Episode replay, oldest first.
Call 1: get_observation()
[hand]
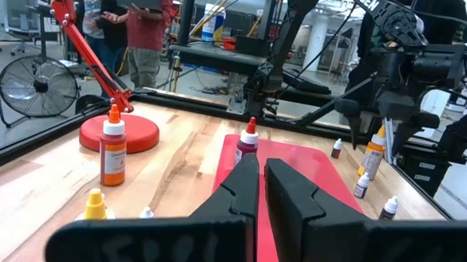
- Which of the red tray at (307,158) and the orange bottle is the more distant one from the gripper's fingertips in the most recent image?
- The red tray
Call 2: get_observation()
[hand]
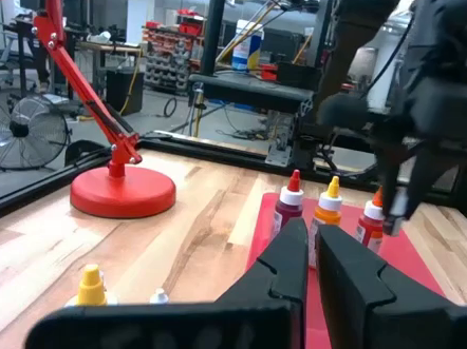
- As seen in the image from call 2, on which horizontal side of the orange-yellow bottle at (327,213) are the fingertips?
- Left
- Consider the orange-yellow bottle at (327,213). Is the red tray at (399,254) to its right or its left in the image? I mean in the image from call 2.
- Right
